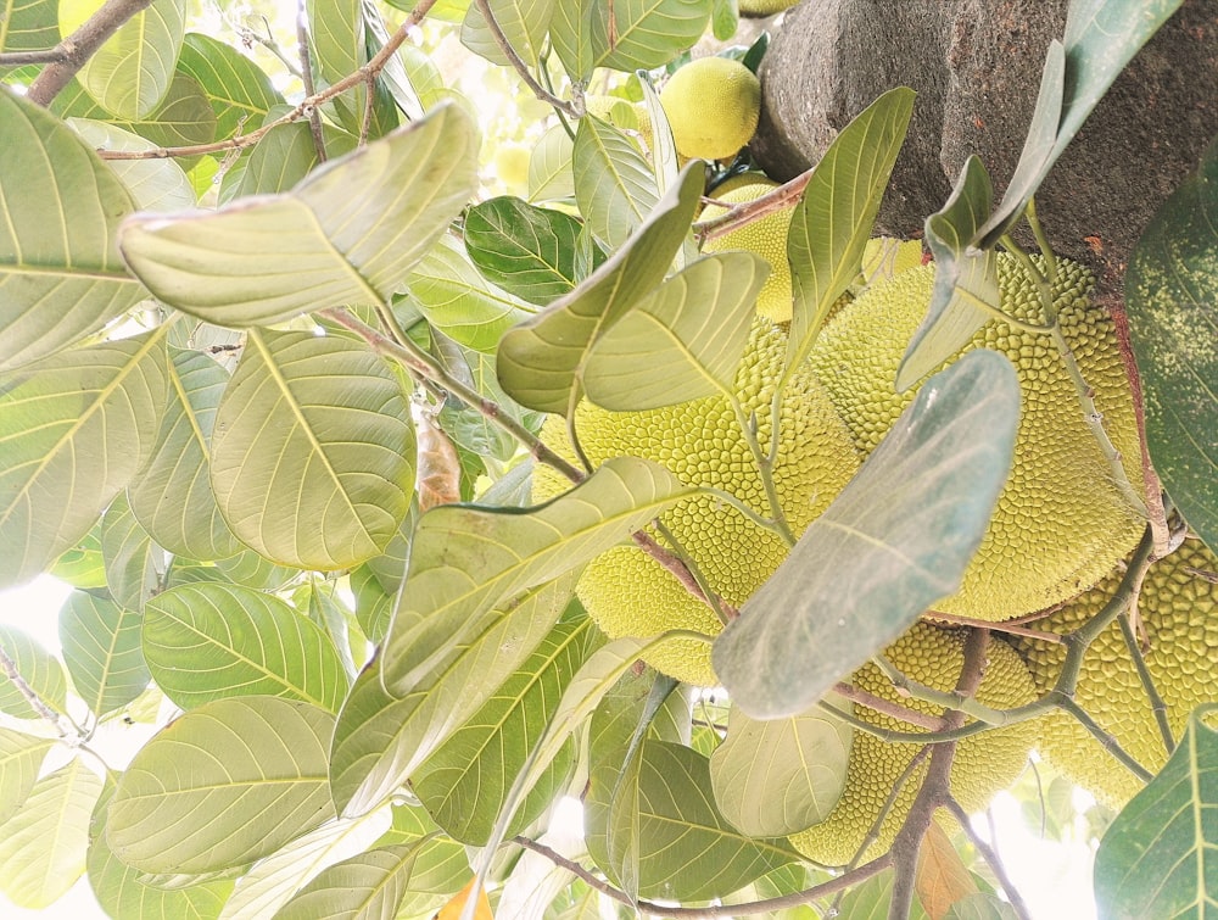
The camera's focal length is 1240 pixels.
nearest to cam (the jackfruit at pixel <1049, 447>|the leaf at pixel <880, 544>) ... leaf
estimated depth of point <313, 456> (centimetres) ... 78
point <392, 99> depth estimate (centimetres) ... 95
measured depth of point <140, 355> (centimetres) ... 74
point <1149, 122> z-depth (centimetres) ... 64
